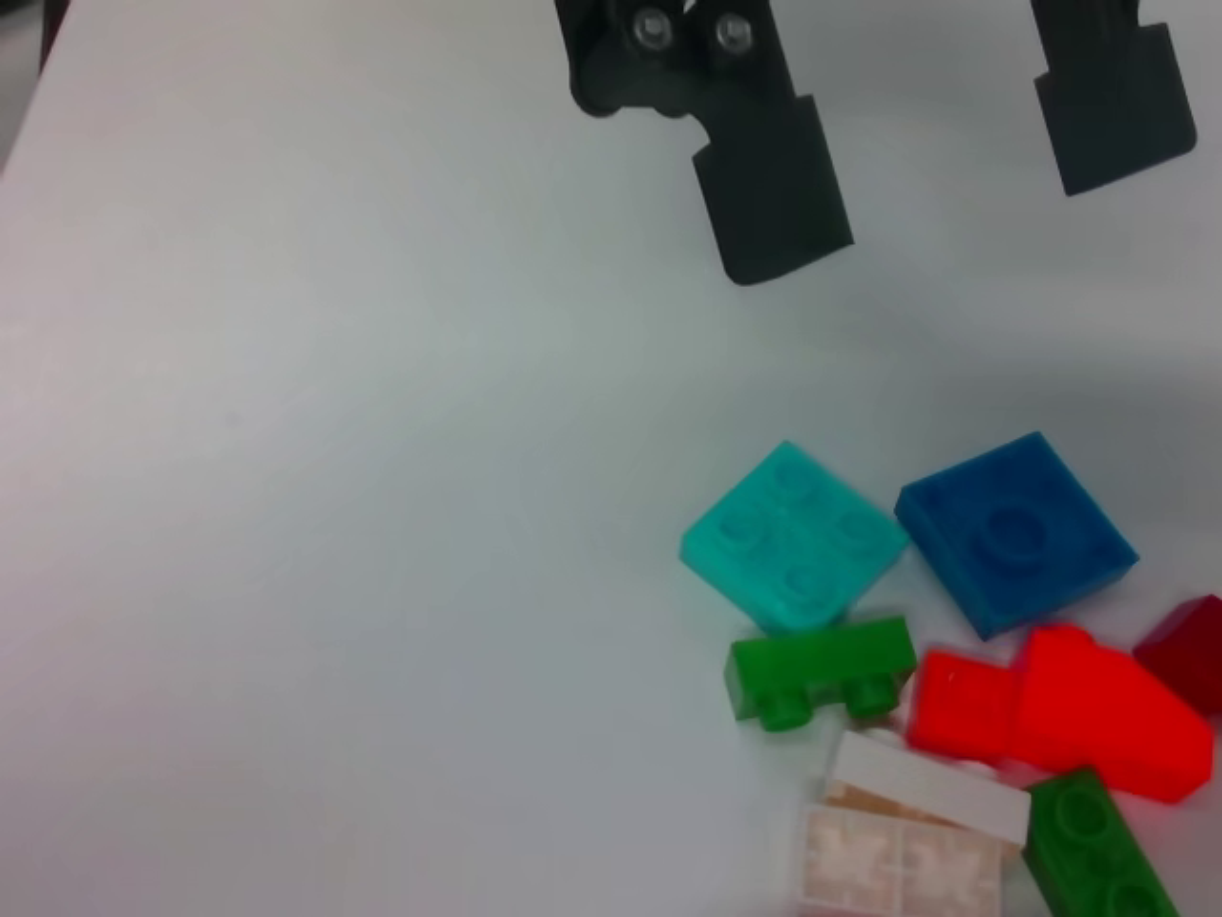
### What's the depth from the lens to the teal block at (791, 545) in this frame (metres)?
About 0.218 metres.

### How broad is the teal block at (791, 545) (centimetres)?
About 3.1 centimetres.

